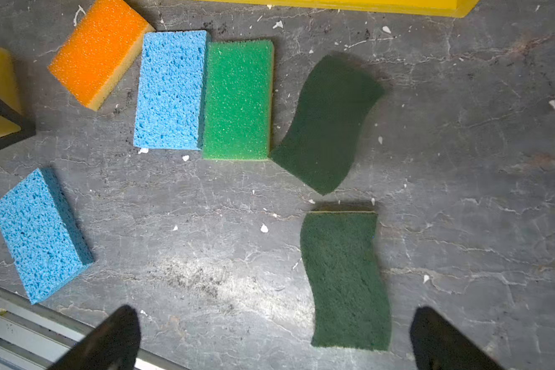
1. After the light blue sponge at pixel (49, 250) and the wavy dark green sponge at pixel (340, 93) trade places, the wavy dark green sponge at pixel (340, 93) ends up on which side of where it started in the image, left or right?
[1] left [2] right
[1] left
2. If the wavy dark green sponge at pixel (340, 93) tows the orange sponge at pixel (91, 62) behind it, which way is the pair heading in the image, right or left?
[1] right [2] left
[1] right
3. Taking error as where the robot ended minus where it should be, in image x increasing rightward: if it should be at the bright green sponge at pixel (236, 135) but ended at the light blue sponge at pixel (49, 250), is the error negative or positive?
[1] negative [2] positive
[1] negative
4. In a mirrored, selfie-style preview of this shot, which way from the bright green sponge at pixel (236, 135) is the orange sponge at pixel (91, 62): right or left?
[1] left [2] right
[2] right
